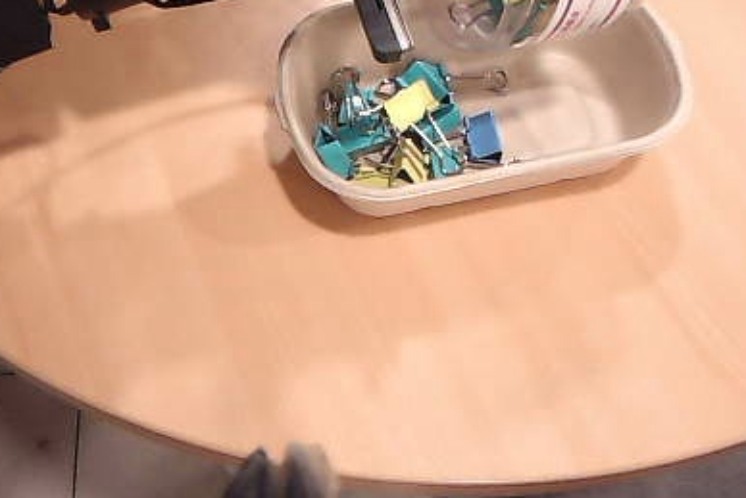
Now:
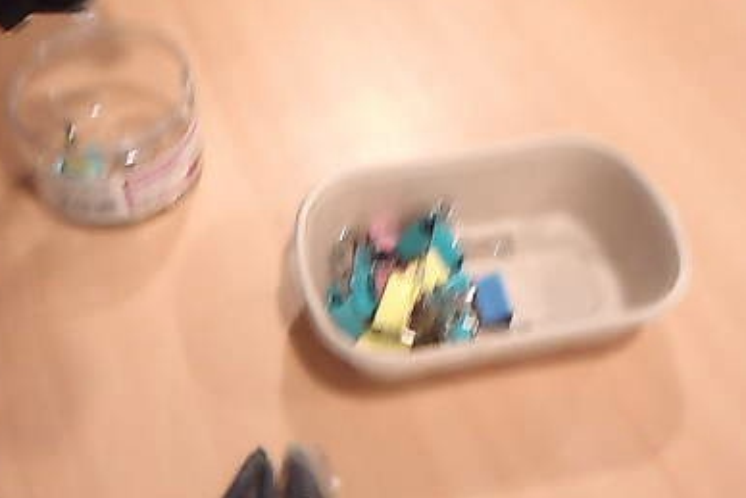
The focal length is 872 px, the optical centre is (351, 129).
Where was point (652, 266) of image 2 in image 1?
[651, 97]
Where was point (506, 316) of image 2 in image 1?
[497, 149]
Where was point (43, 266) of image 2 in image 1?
[23, 114]
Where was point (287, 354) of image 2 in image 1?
[277, 194]
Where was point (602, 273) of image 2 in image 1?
[598, 107]
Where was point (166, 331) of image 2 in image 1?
[153, 175]
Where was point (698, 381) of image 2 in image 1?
[694, 209]
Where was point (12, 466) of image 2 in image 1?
[3, 307]
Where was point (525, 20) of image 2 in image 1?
out of view
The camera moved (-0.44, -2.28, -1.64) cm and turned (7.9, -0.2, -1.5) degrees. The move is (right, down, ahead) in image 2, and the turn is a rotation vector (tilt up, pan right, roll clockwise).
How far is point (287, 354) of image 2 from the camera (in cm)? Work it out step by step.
Same point in image 1: (277, 194)
Lens distortion: small
With the camera's turn undone = (277, 194) rotated by (-7.9, 0.2, 1.5) degrees = (275, 315)
Parallax in y = 315 - 354 = -39 px
Pixels from centre = 315 - 129 = 186 px
Depth = (focal length * move down - pixels from centre * move ahead) / parallax = (872 * (-2.28) - 186 * (-1.64)) / (-39) = (-1988.16 - (-305.04)) / (-39) = -1683.12 / (-39) = 43.2 cm
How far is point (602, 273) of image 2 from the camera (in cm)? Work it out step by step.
Same point in image 1: (598, 107)
Lens distortion: small
With the camera's turn undone = (598, 107) rotated by (-7.9, 0.2, 1.5) degrees = (602, 234)
Parallax in y = 234 - 273 = -39 px
Pixels from centre = 234 - 129 = 105 px
Depth = (focal length * move down - pixels from centre * move ahead) / parallax = (872 * (-2.28) - 105 * (-1.64)) / (-39) = (-1988.16 - (-172.2)) / (-39) = -1815.96 / (-39) = 46.6 cm
